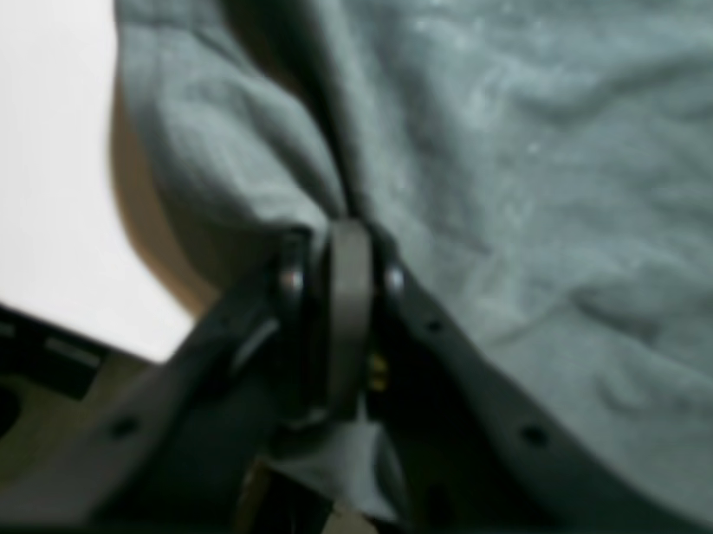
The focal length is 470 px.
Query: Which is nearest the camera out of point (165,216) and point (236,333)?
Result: Point (236,333).
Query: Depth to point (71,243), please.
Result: Approximately 0.11m.
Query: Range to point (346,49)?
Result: Approximately 0.12m.
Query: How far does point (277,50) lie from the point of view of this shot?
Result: Approximately 0.12m.
